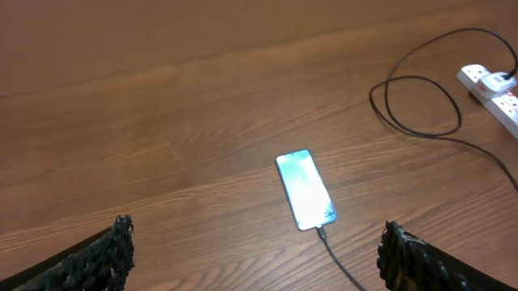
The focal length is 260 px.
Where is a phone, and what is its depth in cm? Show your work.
Pixel: (306, 192)
Edge pixels: (294, 152), (318, 226)
Size in pixels = sqrt((318 - 294)**2 + (226 - 152)**2) = 78 px
Actual size ~ 15.7 cm
Depth = focal length * actual size / size in pixels = 260 * 15.7 / 78 = 52.3 cm
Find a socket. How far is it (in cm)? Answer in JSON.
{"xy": [500, 104], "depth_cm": 58.7}
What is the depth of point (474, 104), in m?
0.622
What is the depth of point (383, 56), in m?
0.713
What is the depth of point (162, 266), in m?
0.461
